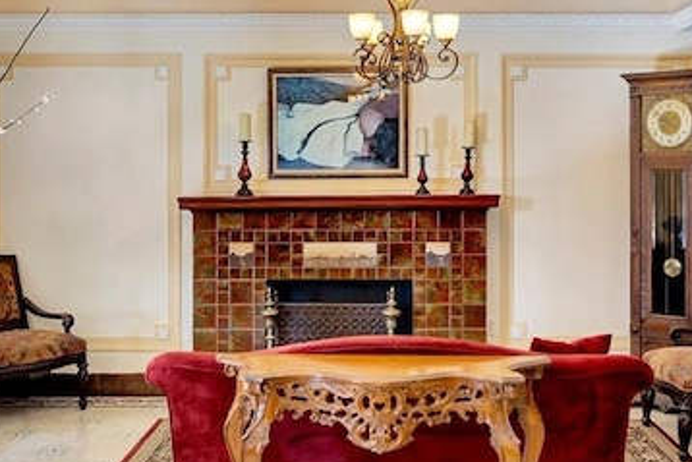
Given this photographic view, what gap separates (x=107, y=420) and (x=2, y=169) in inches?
77.4

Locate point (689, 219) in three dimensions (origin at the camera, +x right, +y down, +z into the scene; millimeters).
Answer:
(2256, -78, 4727)

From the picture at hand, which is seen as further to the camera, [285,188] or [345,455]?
[285,188]

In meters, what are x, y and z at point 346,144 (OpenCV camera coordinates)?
(0.01, -0.63, 5.21)

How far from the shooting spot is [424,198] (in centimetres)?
503

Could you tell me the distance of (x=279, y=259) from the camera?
5.16 meters

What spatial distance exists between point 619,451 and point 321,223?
272 cm

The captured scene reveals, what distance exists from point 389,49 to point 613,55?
7.95ft

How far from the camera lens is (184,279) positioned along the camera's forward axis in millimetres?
5326

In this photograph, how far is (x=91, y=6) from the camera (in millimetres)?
5133

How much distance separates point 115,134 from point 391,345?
3244 millimetres

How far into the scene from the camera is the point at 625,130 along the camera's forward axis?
5150 mm

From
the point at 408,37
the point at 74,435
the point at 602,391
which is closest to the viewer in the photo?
the point at 602,391

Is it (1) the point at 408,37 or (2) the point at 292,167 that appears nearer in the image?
(1) the point at 408,37

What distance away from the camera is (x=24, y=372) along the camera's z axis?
4.62 m

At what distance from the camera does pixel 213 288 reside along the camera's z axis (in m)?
5.18

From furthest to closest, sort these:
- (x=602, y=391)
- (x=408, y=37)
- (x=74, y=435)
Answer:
(x=74, y=435), (x=408, y=37), (x=602, y=391)

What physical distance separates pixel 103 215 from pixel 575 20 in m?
3.66

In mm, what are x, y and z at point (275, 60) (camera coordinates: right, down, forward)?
(-501, -1222, 5195)

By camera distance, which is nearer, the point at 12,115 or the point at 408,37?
the point at 408,37

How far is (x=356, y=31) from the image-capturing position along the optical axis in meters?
3.45

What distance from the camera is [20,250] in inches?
210

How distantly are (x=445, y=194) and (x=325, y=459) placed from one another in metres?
2.64
